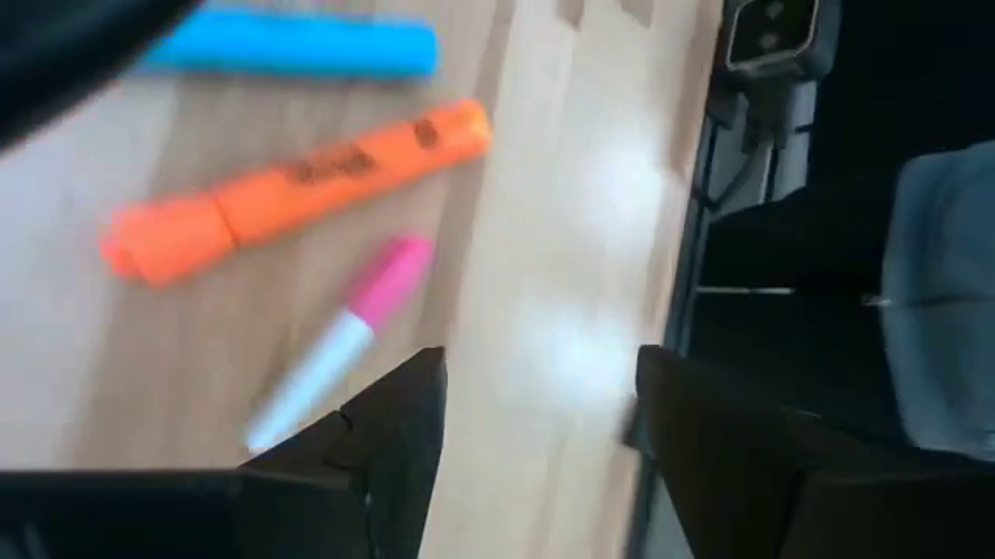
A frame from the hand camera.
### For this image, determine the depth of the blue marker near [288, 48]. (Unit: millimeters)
150 millimeters

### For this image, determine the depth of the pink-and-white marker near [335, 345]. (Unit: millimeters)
176 millimeters

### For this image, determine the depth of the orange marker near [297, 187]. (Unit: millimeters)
163 millimeters

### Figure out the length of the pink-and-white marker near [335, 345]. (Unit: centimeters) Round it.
9 centimeters

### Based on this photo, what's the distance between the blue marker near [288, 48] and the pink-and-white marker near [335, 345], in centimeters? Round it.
10 centimeters

